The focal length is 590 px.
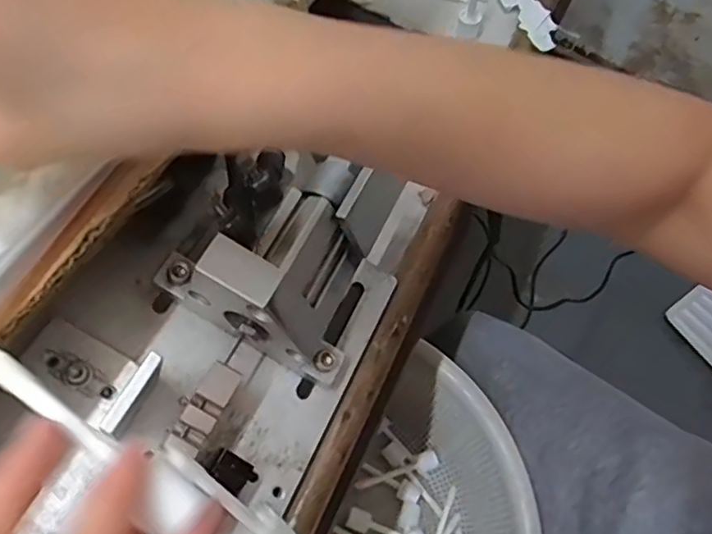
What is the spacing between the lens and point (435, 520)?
573 mm

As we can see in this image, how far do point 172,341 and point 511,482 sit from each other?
1.078 ft

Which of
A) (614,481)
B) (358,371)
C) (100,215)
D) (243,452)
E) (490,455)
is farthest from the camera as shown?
(490,455)

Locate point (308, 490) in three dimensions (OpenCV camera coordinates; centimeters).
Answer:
(-2.5, 11.7, 31.4)

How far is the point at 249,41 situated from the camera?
174 mm

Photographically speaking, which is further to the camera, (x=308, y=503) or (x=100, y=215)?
(x=308, y=503)

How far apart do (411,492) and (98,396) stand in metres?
0.378

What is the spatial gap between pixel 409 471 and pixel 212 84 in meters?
0.501

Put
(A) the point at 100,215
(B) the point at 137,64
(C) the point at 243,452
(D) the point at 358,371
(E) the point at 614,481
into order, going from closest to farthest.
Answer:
1. (B) the point at 137,64
2. (A) the point at 100,215
3. (C) the point at 243,452
4. (D) the point at 358,371
5. (E) the point at 614,481

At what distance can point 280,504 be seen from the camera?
11.94 inches

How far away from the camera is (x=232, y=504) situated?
26.8 cm

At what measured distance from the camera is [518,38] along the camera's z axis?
491 millimetres

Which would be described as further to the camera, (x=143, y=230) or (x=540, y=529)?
(x=540, y=529)

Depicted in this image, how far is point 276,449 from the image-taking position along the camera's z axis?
312 mm

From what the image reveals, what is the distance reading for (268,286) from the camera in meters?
0.266

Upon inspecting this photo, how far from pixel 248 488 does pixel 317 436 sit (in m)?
0.044

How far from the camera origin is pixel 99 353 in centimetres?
29.1

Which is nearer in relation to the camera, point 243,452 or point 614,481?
point 243,452

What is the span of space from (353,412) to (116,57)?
23.6cm

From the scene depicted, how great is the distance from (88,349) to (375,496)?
37.1 centimetres

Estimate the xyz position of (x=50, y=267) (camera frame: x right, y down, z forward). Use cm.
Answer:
(-12.1, 0.0, 22.8)

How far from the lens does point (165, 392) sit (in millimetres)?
303

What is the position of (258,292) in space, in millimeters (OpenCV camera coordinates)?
(-44, 11, 264)
